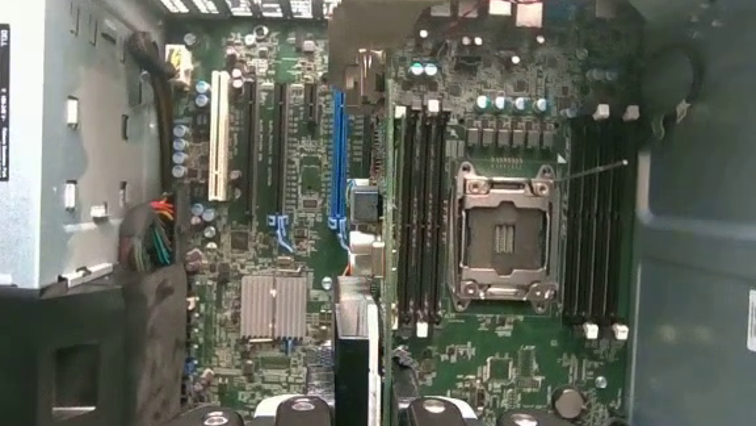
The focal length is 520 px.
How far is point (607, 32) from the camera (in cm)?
35.3
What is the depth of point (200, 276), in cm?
35.8
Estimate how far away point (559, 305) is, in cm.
35.9
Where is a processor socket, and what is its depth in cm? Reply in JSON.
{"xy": [507, 217], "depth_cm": 35.5}
